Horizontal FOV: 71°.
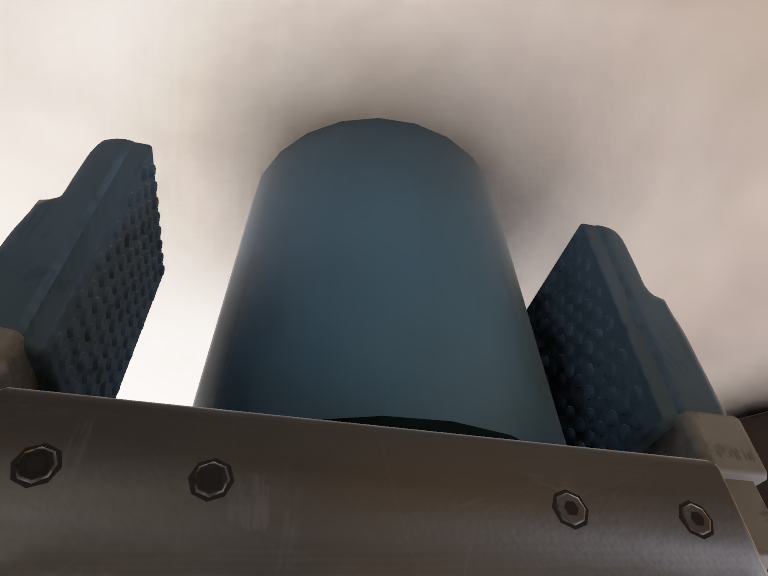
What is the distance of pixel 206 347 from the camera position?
8.37 inches

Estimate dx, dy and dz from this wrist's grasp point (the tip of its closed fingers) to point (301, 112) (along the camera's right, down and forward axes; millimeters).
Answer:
(-17, -36, 10)

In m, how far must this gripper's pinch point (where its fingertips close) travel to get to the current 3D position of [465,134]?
0.04

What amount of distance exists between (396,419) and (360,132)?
84 mm

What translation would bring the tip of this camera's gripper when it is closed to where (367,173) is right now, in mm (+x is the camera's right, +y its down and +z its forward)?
(1, -17, -7)

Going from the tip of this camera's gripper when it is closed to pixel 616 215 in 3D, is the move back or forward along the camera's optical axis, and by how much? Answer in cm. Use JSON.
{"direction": "forward", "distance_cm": 3.6}

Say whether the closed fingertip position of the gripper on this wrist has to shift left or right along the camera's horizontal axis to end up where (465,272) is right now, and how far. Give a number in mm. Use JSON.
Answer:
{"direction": "right", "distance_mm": 21}

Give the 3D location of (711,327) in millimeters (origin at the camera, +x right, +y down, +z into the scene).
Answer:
(126, 15, 208)

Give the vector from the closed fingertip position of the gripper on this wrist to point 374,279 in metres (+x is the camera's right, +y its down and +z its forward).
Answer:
(0.003, 0.008, -0.032)

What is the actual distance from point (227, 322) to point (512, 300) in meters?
0.06

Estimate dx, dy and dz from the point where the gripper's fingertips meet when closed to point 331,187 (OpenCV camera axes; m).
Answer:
(-0.007, -0.013, -0.009)

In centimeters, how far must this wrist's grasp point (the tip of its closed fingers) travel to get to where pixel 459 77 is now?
4.9

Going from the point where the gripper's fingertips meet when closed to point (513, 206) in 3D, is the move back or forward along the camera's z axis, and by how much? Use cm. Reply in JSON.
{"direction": "forward", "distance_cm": 3.3}

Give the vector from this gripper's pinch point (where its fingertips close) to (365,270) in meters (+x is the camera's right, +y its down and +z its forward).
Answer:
(0.001, 0.006, -0.030)

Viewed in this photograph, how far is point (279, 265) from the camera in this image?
109 mm

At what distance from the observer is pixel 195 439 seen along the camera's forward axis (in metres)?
0.06

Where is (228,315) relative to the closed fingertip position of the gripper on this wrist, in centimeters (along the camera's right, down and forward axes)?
(-2.8, 1.5, -1.9)

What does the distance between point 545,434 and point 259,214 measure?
8.4 centimetres

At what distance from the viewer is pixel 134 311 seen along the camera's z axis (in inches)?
4.51

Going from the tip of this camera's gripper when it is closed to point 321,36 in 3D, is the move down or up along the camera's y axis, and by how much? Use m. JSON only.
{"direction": "up", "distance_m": 0.050}
